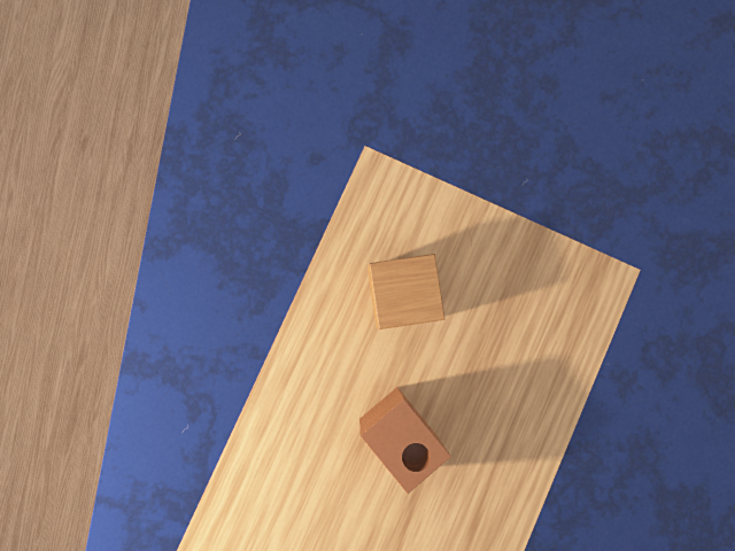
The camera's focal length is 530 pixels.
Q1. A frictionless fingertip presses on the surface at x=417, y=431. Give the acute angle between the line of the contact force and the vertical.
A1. 0 degrees.

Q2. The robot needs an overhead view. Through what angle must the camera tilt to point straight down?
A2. 4 degrees.

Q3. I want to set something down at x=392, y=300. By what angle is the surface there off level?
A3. 0 degrees.

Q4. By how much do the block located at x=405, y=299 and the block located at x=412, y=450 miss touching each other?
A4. 60 millimeters.

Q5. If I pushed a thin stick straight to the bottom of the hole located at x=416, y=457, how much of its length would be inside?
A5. 28 millimeters.

